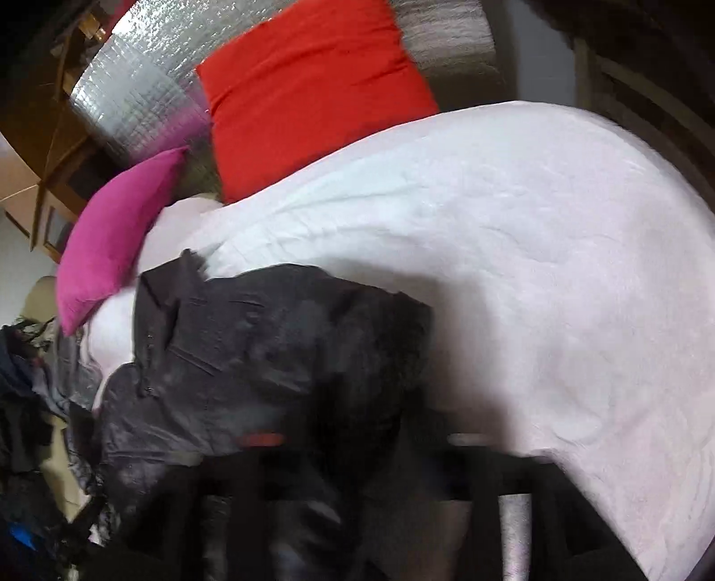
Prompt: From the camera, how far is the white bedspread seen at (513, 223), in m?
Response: 0.162 metres

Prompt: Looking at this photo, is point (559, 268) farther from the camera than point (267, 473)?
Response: Yes

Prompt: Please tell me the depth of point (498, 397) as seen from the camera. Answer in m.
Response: 0.119 metres

